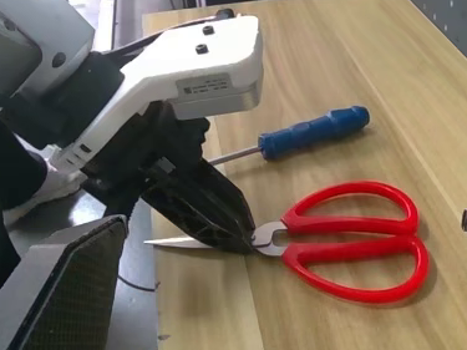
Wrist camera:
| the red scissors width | 8 cm |
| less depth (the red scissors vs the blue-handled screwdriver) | the red scissors |
